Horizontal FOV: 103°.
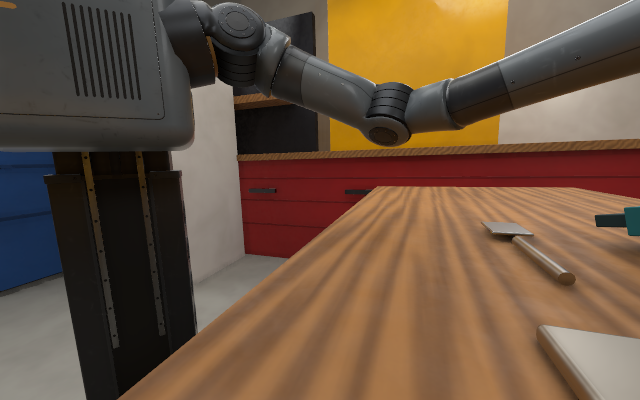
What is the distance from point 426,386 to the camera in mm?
163

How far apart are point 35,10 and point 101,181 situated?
0.28 m

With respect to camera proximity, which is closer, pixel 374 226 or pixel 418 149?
pixel 374 226

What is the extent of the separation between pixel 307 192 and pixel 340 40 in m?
1.42

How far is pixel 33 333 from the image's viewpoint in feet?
5.04

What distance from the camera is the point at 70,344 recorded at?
1433mm

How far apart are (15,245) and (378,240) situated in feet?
9.84

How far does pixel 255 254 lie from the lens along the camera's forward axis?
2.75m

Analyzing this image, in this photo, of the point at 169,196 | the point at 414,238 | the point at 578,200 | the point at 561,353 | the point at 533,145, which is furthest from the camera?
the point at 533,145

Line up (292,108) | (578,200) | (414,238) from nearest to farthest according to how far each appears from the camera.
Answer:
1. (414,238)
2. (578,200)
3. (292,108)

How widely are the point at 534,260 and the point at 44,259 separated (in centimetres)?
327.6

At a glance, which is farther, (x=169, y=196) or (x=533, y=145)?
(x=533, y=145)

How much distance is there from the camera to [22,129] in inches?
11.99

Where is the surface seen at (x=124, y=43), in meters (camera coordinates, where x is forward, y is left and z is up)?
(0.333, 0.254, 0.203)

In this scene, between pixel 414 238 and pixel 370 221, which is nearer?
pixel 414 238

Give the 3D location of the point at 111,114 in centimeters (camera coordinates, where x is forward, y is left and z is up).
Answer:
(33.6, 27.3, 11.2)

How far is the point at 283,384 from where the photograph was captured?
0.17m

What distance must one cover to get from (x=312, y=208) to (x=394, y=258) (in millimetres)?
2085

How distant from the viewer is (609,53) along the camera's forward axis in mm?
245

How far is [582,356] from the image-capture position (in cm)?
16.4

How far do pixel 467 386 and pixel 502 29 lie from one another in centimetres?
260.0

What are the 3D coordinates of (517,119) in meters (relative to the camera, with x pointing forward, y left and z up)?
(2.514, -1.935, 0.789)

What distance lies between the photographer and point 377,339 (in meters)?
0.21
